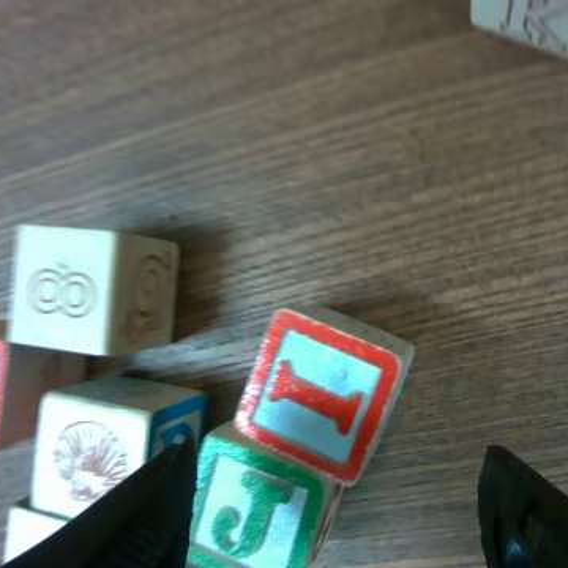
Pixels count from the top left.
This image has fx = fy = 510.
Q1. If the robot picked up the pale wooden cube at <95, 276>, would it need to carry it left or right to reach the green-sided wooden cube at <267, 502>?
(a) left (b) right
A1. (b)

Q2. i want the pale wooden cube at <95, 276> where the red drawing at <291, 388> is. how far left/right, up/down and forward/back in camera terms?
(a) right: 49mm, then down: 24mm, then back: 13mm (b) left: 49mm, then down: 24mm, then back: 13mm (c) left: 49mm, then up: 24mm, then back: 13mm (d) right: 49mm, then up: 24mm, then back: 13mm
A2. (a)

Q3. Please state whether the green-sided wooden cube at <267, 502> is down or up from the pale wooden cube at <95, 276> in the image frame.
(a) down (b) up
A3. (a)

